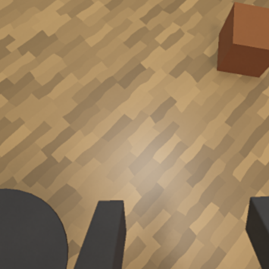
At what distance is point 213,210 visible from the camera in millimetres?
204

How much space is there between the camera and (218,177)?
21.2cm

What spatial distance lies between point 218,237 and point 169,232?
39mm

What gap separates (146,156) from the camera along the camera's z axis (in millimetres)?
216

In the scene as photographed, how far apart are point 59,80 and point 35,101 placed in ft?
0.087

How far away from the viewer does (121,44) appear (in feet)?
0.811

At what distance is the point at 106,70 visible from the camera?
0.239 meters

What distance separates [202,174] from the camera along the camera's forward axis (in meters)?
0.213

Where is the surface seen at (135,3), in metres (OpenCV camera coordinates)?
(0.001, -0.129, 0.261)

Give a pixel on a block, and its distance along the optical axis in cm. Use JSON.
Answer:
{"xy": [249, 40], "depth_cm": 20.3}

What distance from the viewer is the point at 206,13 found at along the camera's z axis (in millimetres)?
260

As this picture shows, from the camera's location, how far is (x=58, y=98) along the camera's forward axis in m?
0.230

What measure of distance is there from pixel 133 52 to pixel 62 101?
0.078 m

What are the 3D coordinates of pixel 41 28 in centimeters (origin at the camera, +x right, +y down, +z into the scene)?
(-8.4, -9.6, 25.0)
